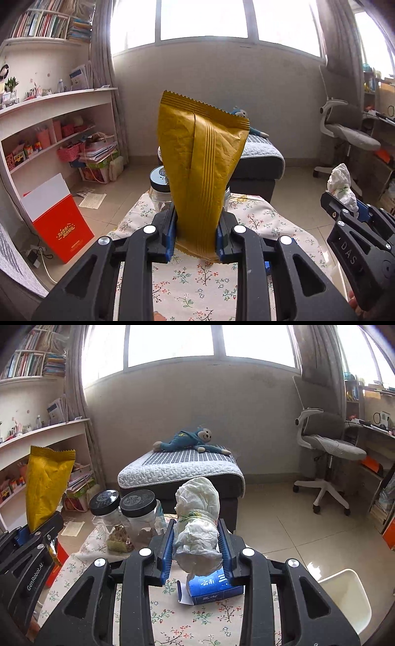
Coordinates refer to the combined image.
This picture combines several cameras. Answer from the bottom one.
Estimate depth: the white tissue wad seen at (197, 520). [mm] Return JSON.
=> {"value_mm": 96}
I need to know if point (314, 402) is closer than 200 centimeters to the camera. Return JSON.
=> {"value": true}
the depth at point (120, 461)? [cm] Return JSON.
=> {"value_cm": 121.8}
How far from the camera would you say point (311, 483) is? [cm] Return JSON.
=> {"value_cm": 100.0}
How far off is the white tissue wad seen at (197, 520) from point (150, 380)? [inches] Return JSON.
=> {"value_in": 48.9}
